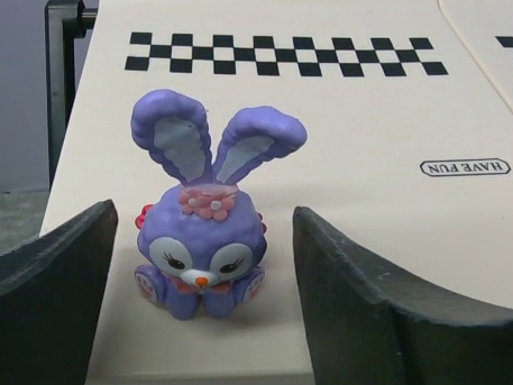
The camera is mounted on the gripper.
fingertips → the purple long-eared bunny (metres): 0.028
